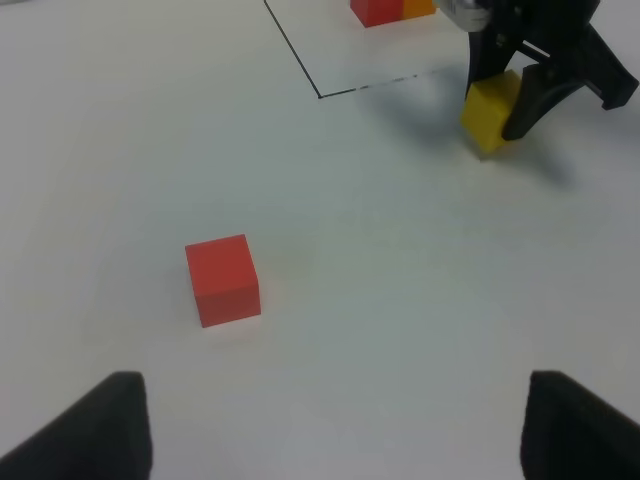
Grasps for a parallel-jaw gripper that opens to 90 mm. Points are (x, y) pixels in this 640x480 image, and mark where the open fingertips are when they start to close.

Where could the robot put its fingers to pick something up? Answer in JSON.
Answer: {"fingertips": [[179, 300], [270, 279]]}

